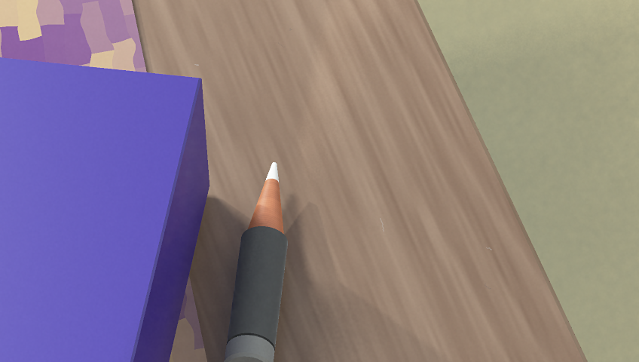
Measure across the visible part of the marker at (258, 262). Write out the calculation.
Actual span ≈ 1.6 cm
Edge pixels: (238, 260), (284, 266)
Apparent span = √((284 − 238)² + (266 − 260)²) = 46 px
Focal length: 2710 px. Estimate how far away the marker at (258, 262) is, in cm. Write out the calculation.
Distance = focal length × actual span / apparent span = 2710 × 1.6 / 46 = 94.3 cm
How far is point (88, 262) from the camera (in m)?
0.883
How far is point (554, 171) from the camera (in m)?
2.209
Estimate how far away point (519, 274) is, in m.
0.954
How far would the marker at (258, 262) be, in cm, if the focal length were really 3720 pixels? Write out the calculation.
Distance = focal length × actual span / apparent span = 3720 × 1.6 / 46 = 129.4 cm
